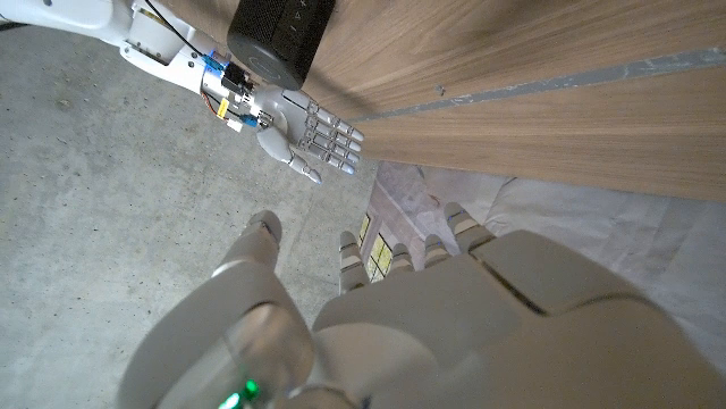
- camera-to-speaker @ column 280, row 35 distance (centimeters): 22.5
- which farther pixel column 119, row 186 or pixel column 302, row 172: pixel column 119, row 186
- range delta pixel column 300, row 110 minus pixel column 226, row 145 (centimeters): -34.2
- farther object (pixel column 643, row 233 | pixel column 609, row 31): pixel column 643, row 233
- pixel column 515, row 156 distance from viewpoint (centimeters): 43.3
